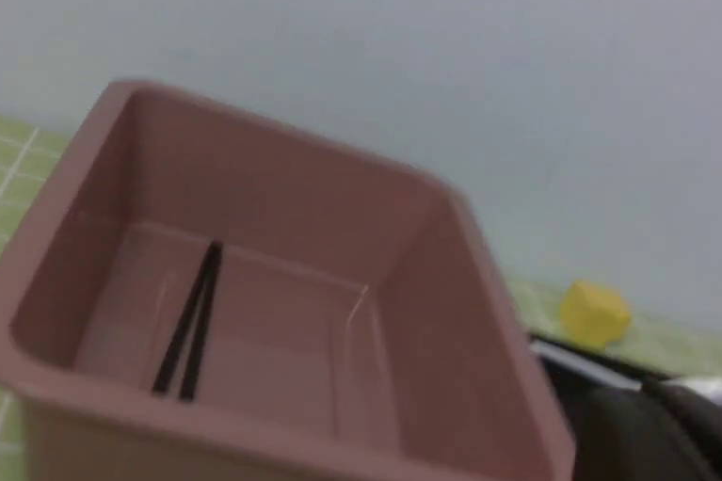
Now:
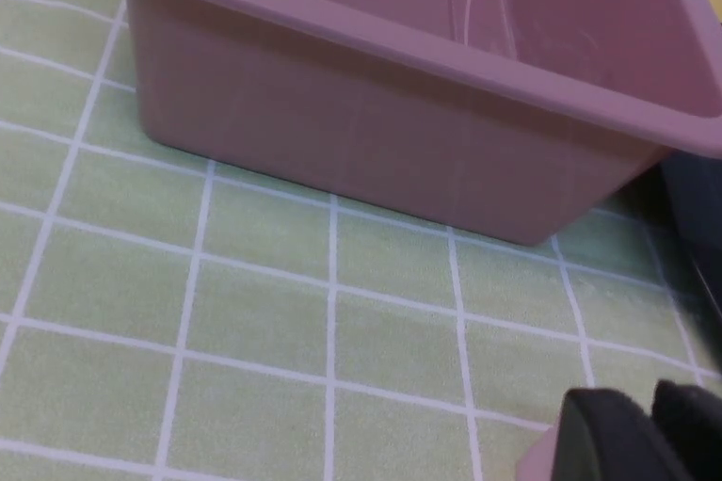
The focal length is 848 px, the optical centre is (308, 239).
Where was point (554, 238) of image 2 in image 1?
out of view
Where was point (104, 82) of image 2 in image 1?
out of view
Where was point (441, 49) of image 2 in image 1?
[297, 445]
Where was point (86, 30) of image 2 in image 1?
out of view
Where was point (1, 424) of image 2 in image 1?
out of view
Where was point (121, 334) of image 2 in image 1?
out of view
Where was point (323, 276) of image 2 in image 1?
out of view
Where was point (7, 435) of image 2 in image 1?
out of view
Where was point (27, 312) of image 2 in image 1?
out of view
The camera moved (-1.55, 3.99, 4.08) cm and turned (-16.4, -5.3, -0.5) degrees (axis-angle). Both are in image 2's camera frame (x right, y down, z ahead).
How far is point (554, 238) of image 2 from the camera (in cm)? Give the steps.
Same point in image 1: out of view, so can't triangulate
Depth ≈ 34.4 cm
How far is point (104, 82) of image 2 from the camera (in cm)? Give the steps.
Same point in image 1: out of view, so can't triangulate
Depth ≈ 31.8 cm
